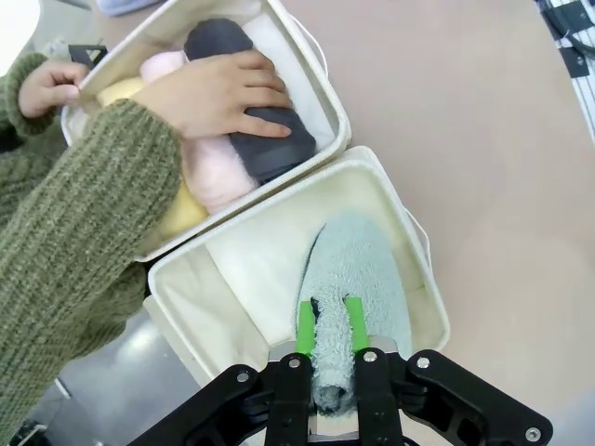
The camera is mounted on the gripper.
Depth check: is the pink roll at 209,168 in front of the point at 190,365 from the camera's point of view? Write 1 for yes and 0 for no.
1
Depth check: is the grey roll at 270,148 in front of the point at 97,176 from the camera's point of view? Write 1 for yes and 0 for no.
0
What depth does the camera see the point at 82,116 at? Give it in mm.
Roughly 341 mm from the viewpoint.
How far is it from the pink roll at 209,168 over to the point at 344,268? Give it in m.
Roughly 0.245 m in a straight line.
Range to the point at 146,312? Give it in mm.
Roughly 1684 mm from the viewpoint.
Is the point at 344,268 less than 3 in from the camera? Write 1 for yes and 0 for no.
0
